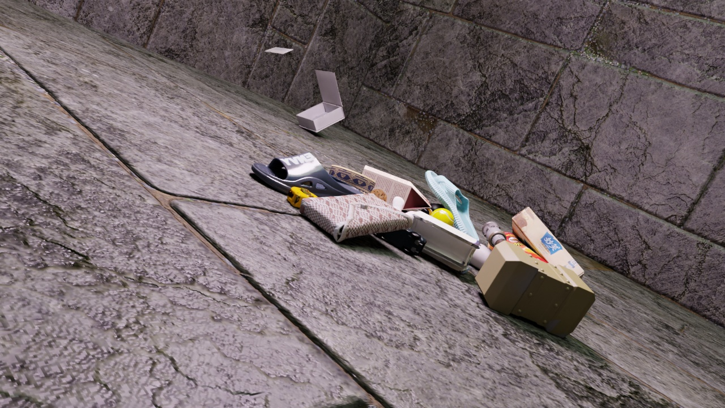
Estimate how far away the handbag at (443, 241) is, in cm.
110.2
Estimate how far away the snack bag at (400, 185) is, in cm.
144.5
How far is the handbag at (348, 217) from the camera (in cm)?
94.5
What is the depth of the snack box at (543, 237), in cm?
131.0
